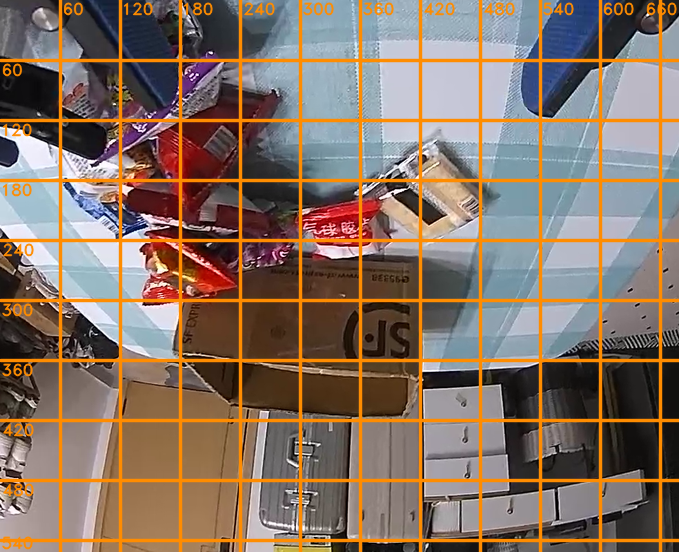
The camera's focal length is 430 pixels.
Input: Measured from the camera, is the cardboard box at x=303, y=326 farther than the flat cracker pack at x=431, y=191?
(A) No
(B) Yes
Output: (B)
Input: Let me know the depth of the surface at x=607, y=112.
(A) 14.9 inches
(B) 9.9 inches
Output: (B)
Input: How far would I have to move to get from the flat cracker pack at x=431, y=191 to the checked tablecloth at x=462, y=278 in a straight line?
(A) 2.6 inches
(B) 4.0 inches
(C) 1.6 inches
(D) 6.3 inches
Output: (D)
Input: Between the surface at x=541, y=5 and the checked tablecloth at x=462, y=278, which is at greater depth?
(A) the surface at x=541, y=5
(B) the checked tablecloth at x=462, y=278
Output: (B)
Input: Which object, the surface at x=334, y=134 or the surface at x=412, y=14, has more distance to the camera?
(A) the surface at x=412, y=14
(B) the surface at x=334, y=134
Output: (B)
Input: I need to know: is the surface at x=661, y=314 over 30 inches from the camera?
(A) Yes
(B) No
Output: (A)
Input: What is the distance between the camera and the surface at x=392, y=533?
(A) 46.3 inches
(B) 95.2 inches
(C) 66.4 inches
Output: (C)
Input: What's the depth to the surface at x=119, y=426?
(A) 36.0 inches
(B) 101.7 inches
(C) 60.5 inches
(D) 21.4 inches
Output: (B)
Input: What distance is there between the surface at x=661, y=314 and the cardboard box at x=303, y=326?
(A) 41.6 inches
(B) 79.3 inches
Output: (B)
